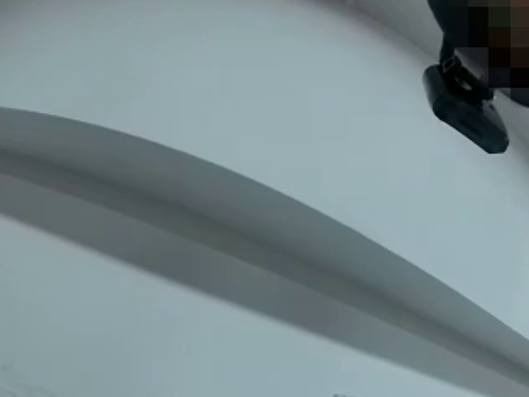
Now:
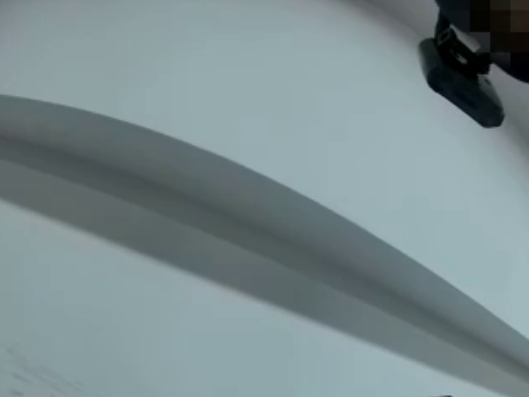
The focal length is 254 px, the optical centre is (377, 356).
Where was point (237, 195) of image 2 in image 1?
[237, 207]
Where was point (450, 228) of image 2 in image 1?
[456, 237]
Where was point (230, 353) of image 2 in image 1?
[233, 372]
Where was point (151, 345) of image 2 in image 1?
[150, 364]
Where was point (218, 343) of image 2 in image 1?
[220, 361]
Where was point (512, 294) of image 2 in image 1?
[521, 302]
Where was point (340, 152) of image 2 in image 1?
[342, 162]
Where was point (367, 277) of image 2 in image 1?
[373, 290]
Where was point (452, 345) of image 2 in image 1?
[461, 356]
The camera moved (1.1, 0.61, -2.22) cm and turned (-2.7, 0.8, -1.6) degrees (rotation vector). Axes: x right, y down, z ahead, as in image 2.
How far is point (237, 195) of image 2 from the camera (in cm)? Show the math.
In image 1: (237, 207)
Lens distortion: too large to triangulate
Estimated depth ~ 42.6 cm
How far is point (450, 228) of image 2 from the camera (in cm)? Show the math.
In image 1: (456, 237)
Lens distortion: too large to triangulate
Estimated depth ~ 60.3 cm
